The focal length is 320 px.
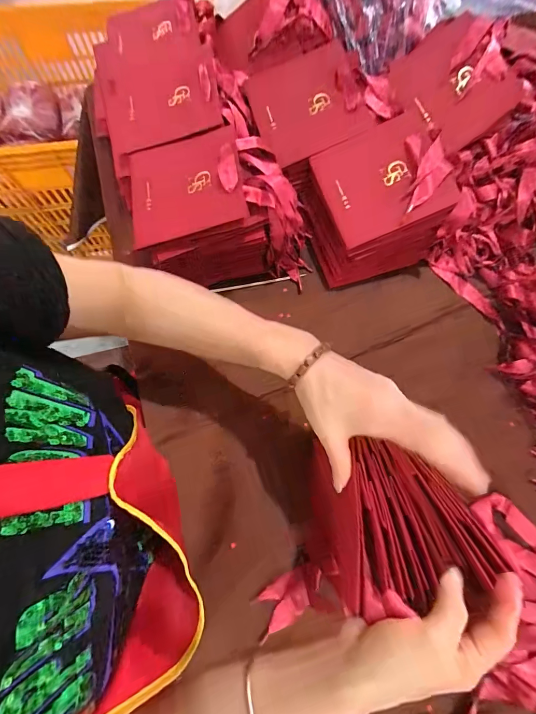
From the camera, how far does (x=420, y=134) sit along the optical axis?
394 millimetres

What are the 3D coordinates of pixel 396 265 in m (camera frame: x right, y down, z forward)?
(0.182, -0.130, 0.445)

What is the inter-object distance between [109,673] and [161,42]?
0.702m

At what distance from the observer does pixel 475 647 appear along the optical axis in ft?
0.686

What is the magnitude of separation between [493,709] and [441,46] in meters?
0.795

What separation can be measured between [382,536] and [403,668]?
0.239 feet

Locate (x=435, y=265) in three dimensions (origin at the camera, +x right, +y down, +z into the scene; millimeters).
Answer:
(246, -135, 465)

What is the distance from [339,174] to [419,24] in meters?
0.283

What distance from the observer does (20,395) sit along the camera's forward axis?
0.173m

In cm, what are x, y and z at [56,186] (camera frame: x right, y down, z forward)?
(-50.2, -40.4, 75.0)

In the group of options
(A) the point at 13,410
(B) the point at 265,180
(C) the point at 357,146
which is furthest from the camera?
(C) the point at 357,146

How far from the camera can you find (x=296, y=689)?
0.707 ft

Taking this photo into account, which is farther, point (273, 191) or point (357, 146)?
point (357, 146)

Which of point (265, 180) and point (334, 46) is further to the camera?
point (334, 46)

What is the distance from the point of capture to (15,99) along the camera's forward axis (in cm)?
89.3

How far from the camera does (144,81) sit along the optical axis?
0.483m

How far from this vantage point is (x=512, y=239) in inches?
17.65

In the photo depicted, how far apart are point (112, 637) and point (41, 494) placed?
0.110 m

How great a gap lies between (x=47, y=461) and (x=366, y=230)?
0.388m

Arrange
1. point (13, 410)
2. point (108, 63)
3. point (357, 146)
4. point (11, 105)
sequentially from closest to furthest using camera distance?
point (13, 410)
point (357, 146)
point (108, 63)
point (11, 105)

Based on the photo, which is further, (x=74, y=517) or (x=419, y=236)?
(x=419, y=236)

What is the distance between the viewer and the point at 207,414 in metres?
0.388

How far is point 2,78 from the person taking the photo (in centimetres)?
87.9
